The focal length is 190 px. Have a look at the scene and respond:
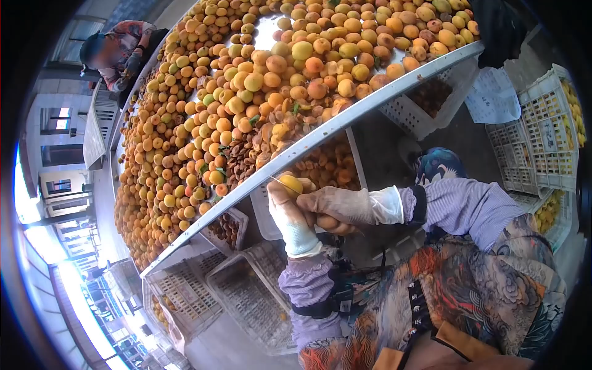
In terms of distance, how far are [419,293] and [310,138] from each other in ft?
1.10

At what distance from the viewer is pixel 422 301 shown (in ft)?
0.69

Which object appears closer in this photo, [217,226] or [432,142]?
[432,142]

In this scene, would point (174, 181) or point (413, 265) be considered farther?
point (174, 181)

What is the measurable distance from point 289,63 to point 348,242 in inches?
27.19

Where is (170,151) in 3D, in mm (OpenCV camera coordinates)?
(-484, -137, 550)

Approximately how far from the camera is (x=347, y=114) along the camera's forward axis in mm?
313

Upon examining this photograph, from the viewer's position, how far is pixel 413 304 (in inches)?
8.66

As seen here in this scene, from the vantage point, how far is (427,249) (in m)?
0.32

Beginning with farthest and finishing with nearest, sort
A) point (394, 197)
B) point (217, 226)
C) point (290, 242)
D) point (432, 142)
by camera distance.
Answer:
point (217, 226) > point (432, 142) > point (290, 242) > point (394, 197)

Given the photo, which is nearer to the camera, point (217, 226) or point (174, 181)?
point (174, 181)

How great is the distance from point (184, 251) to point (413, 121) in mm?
1572

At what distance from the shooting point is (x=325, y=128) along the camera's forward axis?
328mm

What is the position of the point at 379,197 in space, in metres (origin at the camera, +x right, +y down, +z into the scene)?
(0.112, 0.012, 0.266)

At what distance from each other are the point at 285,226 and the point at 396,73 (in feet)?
1.16

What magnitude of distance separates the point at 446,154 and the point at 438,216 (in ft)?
0.41

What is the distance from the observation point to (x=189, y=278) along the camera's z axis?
28.74 inches

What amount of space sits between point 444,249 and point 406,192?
179mm

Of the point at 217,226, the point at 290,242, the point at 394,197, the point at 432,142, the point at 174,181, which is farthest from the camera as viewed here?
the point at 217,226

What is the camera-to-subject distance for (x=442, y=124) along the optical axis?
397 mm

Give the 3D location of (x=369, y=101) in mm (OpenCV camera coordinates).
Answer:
(116, -156, 296)

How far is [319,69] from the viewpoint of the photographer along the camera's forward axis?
333mm

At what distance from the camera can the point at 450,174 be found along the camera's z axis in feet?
0.83
